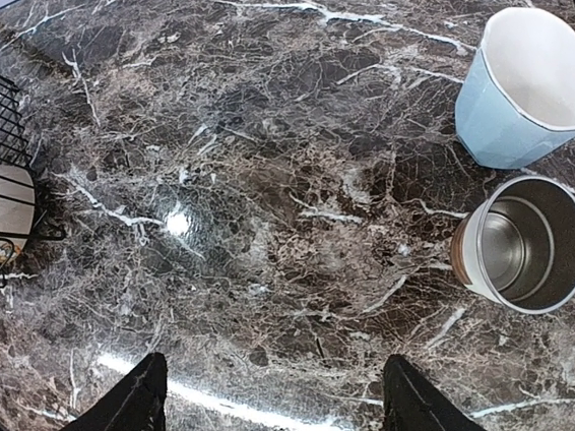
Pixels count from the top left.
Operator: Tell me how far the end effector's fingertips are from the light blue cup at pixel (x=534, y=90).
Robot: 255 millimetres
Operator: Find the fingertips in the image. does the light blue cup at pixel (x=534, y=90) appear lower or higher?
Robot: higher
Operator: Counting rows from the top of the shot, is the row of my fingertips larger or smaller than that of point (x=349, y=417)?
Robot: smaller
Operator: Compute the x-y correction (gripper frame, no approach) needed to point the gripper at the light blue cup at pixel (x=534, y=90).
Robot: 191 millimetres right and 73 millimetres up
